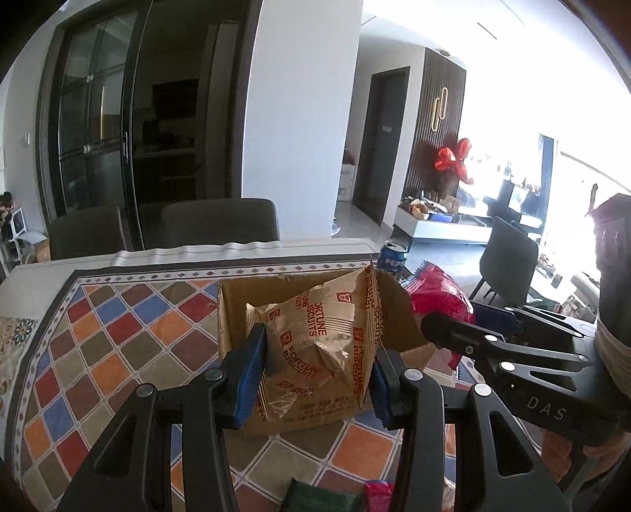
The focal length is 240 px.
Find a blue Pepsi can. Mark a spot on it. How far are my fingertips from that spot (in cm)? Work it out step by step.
Where the fingertips would meet: at (312, 331), depth ≈ 13.1 cm
Blue Pepsi can: at (393, 255), depth ≈ 49.5 cm
Forward = object depth − fingertip depth = 49.5 − 13.1 = 36.4 cm
Right of the fingertips ≈ 17.2 cm
Down from the fingertips ≈ -6.2 cm
Straight-line distance = √(forward² + right² + down²) = √(36.4² + 17.2² + (-6.2)²) = 40.7 cm
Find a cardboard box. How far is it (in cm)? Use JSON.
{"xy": [325, 406], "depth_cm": 22.5}
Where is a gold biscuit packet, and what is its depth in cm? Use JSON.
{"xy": [323, 334], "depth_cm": 9.1}
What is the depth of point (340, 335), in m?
0.092
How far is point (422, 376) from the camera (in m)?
0.073
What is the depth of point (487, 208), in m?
2.860
